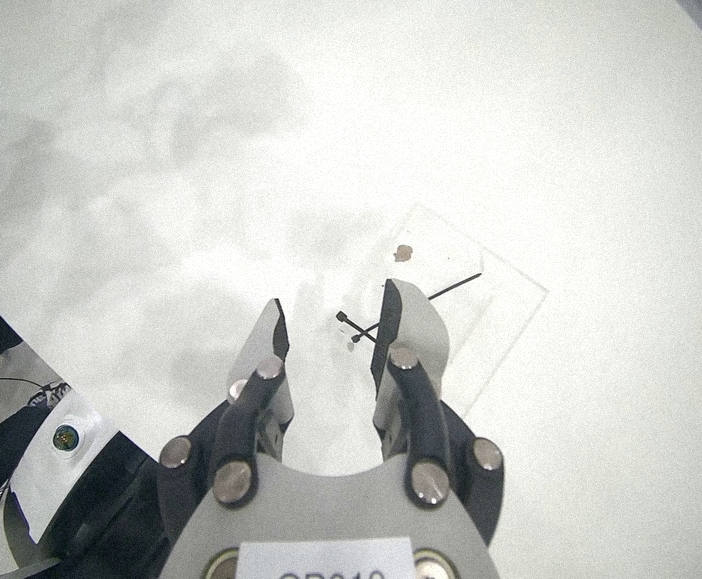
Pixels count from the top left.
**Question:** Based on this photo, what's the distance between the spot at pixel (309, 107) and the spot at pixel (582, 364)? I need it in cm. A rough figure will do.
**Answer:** 29

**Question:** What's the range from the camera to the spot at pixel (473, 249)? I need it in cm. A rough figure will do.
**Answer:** 20

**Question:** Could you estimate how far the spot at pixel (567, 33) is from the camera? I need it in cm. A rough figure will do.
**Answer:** 19

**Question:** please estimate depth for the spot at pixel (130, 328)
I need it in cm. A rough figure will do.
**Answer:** 18

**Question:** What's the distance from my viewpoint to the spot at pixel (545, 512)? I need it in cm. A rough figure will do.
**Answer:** 20

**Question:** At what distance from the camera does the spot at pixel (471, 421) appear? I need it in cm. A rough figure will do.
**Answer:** 20

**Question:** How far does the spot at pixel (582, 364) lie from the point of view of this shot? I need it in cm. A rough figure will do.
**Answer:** 20

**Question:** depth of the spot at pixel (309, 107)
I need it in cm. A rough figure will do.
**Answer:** 19

